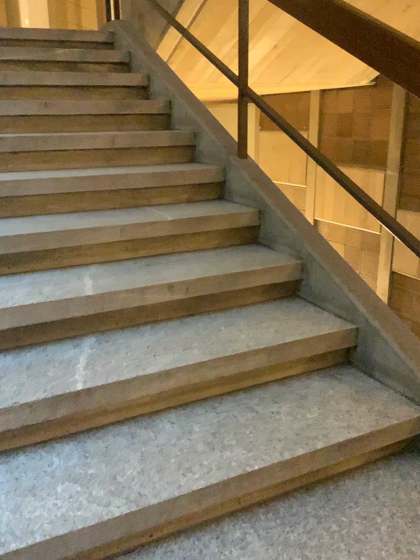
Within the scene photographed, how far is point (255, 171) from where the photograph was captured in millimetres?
2450

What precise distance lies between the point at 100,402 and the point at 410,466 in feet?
3.05

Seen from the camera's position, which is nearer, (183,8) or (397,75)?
(397,75)

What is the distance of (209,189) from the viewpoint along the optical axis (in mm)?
2560

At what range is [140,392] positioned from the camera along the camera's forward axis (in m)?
1.54

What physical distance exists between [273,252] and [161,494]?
3.86 feet

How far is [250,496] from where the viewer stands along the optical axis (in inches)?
55.9

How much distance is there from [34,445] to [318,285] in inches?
44.3

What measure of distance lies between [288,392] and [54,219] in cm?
110

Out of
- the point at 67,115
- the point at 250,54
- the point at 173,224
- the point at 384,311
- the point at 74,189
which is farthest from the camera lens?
the point at 250,54

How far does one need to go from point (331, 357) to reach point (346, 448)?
40 centimetres

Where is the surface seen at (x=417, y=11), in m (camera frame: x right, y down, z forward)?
(1.48, -1.92, 3.87)

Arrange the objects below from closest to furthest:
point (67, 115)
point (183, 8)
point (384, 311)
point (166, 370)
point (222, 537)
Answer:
point (222, 537) → point (166, 370) → point (384, 311) → point (67, 115) → point (183, 8)

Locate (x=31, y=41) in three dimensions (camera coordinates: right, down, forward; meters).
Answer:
(-1.08, -1.44, 3.27)

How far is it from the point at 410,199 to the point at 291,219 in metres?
3.06

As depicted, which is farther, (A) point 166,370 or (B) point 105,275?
(B) point 105,275

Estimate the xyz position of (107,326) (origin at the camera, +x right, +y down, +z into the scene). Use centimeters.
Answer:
(-34, 16, 181)

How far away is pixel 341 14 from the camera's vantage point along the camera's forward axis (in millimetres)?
1748

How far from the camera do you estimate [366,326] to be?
1814 mm

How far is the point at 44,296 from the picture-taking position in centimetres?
169

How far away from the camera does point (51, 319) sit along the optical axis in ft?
5.62

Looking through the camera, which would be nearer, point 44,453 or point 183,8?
point 44,453

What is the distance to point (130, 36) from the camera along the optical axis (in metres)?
3.53
